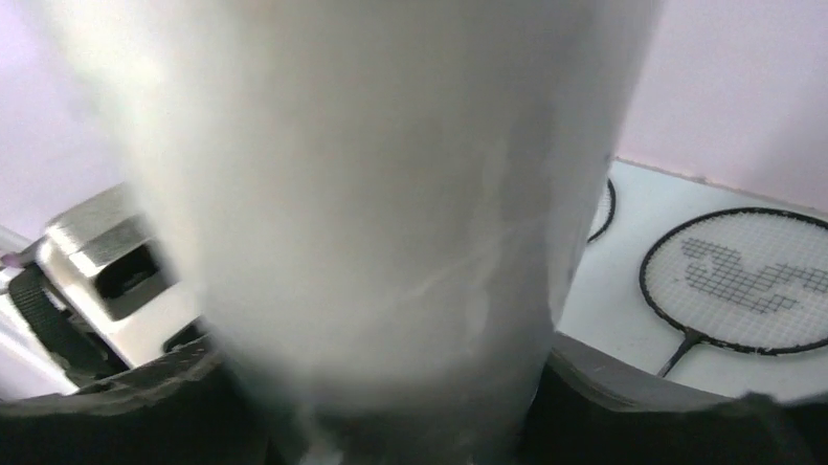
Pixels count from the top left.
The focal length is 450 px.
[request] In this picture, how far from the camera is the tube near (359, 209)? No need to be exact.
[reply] 6 centimeters.
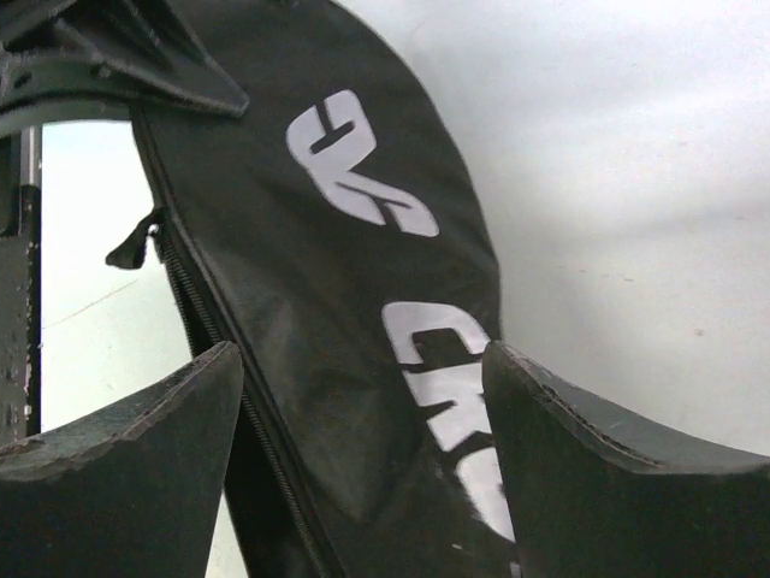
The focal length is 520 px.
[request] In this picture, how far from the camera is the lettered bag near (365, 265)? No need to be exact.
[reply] 27 centimeters.
